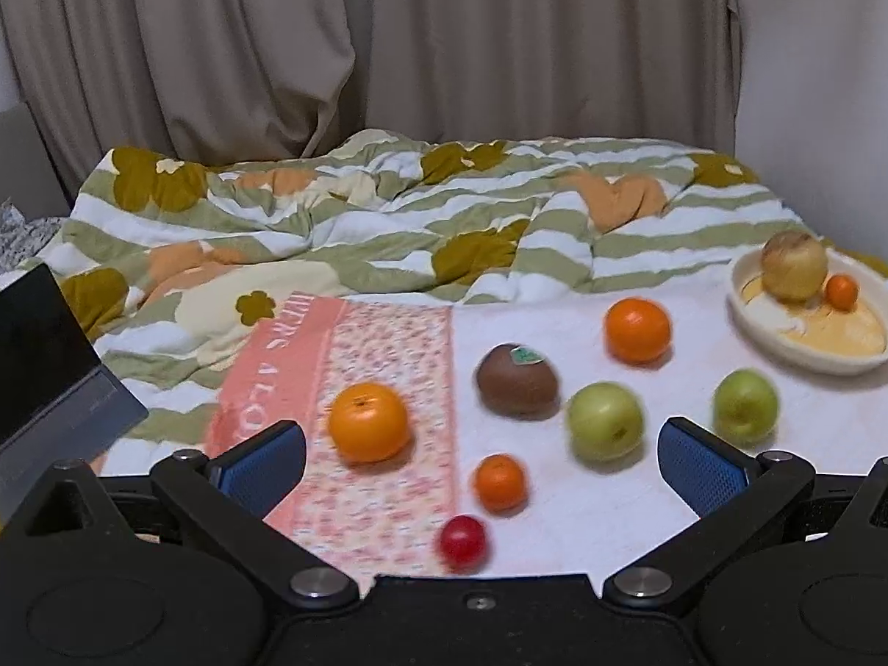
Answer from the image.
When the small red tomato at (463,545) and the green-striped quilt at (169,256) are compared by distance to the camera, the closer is the small red tomato.
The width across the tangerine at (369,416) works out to two inches.
